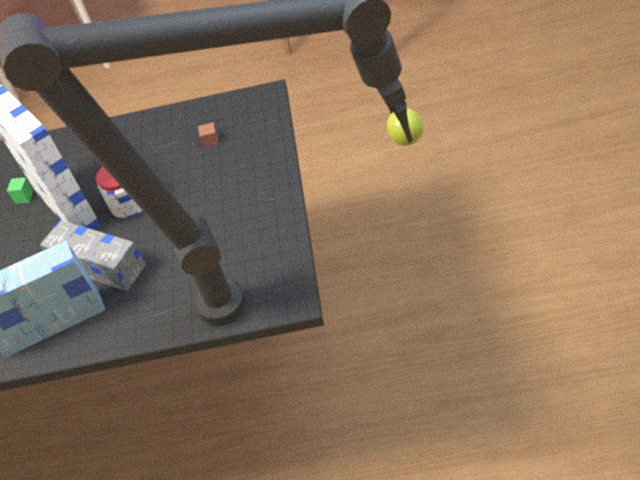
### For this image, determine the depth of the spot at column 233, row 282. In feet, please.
Looks like 5.1 ft.

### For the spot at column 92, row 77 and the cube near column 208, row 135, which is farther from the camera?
The spot at column 92, row 77 is further away.

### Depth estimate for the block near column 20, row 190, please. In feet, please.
It's about 6.0 ft away.

